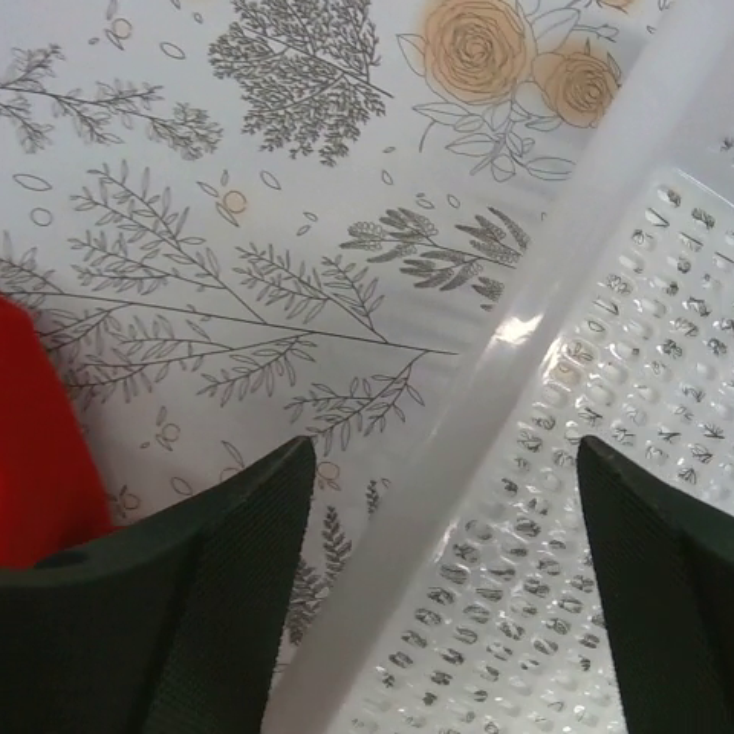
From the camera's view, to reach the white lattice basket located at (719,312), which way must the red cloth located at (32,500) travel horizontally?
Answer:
right
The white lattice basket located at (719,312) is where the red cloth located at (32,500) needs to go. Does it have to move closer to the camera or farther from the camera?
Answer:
farther
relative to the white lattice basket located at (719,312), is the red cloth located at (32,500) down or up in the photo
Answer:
down
